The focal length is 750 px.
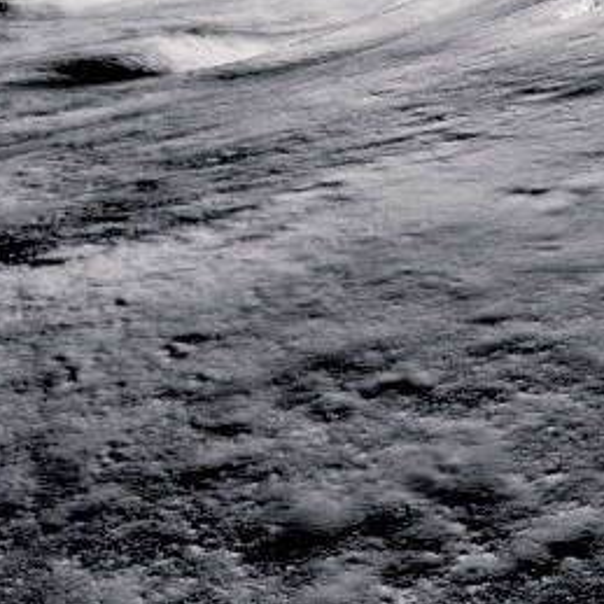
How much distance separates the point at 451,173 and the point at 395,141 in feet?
20.2

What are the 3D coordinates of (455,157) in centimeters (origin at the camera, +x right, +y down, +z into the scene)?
(454, -426, 2129)

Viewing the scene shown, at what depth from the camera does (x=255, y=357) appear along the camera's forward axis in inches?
493

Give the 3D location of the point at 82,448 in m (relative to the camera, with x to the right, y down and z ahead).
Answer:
(-3.00, 2.04, 11.23)

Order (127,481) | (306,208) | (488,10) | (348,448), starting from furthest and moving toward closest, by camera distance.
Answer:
(488,10)
(306,208)
(127,481)
(348,448)

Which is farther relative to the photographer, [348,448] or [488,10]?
[488,10]

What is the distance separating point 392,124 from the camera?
28.3m

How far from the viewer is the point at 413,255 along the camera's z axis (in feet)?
48.9

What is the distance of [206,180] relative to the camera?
28267 millimetres

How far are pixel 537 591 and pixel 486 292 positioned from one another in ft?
21.8

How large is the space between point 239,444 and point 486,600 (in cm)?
450

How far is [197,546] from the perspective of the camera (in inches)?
325

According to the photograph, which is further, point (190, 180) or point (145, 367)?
point (190, 180)

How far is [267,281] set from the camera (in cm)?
1606

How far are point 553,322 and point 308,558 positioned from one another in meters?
5.09

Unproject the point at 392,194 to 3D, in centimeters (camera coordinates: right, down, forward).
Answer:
(247, -288, 1963)

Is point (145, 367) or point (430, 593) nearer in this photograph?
point (430, 593)

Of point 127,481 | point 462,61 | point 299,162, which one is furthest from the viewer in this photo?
point 462,61

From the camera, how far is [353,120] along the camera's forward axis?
31.7 m

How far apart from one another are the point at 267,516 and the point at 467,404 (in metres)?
2.75

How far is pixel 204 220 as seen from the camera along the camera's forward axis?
22729 mm

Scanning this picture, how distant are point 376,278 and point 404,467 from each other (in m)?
6.36

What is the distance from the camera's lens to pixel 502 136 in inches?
863
